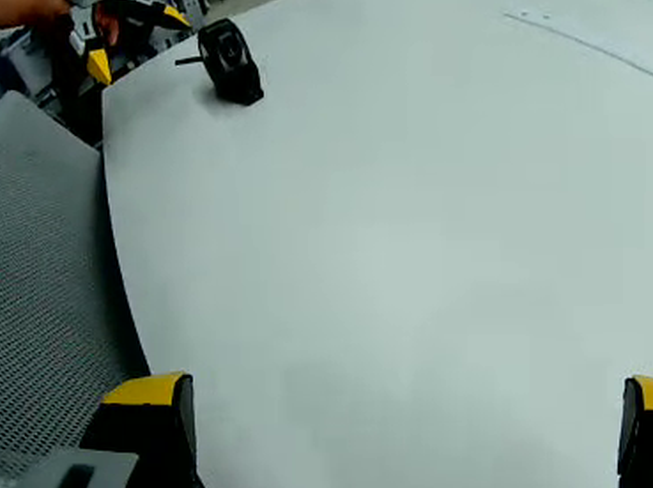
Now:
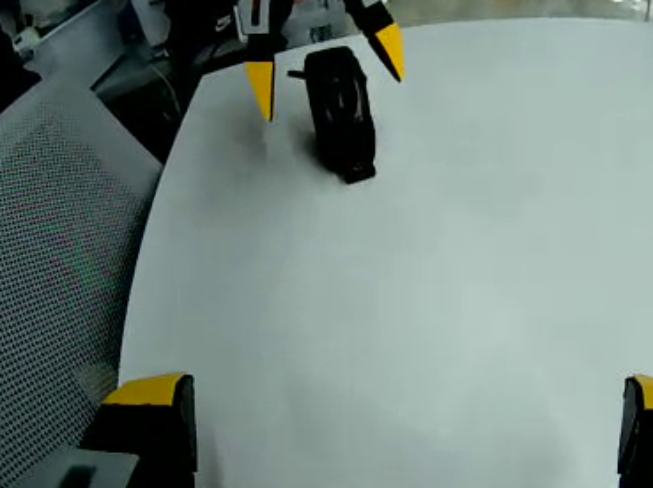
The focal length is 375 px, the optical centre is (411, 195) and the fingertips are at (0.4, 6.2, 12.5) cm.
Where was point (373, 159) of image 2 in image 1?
[260, 86]
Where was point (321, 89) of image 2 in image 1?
[215, 47]
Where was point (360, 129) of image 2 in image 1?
[247, 69]
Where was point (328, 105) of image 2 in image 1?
[223, 56]
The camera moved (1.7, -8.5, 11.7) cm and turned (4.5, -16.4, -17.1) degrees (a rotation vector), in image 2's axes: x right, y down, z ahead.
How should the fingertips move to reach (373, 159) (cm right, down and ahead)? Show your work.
Match in image 1: (260, 86)
Lens distortion: too large to triangulate
Depth by eye ≈ 29.8 cm
Right of the camera = (x - centre x) * depth / focal length = (373 - 411) * 29.8 / 375 = -3.0 cm
Down from the camera = (y - centre y) * depth / focal length = (159 - 195) * 29.8 / 375 = -2.9 cm
Offset = (right, down, depth) - fingertips = (-3.0, -2.9, 29.8) - (0.4, 6.2, 12.5) = (-3.4, -9.1, 17.3) cm
Between the fingers? no
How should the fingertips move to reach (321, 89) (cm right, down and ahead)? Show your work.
Match in image 1: (215, 47)
Lens distortion: too large to triangulate
Depth by eye ≈ 28.2 cm
Right of the camera ≈ -7.1 cm
Down from the camera ≈ -8.4 cm
Offset = (right, down, depth) - fingertips = (-7.1, -8.4, 28.2) - (0.4, 6.2, 12.5) = (-7.5, -14.6, 15.7) cm
Between the fingers? no
